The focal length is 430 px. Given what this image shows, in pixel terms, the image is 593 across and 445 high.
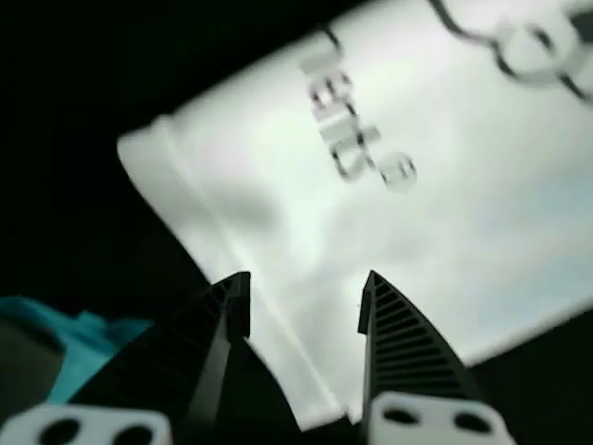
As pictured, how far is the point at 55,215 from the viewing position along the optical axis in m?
0.207

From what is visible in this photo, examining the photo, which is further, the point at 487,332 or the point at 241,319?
the point at 487,332

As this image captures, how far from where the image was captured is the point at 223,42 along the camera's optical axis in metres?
0.180

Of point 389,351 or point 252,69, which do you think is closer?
point 389,351

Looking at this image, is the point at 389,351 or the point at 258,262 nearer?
the point at 389,351

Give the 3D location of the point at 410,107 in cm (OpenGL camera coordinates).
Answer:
(4.8, 4.9, -18.5)

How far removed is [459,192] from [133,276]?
160 mm

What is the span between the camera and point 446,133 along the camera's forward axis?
0.187 meters

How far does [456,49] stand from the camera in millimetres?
177

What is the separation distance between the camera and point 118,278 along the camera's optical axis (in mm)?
216

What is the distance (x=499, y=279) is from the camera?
20.3 centimetres

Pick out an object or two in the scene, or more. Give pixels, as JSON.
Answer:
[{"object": "teal cloth", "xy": [86, 324]}]

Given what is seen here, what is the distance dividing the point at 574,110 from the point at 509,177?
0.118 feet

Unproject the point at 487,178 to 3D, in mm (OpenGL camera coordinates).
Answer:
(83, 19, -191)

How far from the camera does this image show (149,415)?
7.2 centimetres

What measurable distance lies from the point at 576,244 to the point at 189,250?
6.94 inches

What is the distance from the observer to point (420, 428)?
0.240 ft

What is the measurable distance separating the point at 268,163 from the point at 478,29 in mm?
101
